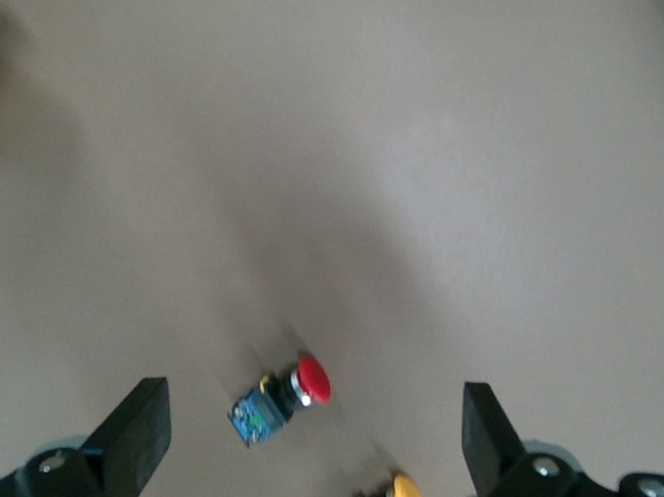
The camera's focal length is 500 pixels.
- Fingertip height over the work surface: 24.9cm
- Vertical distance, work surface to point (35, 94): 0.0cm
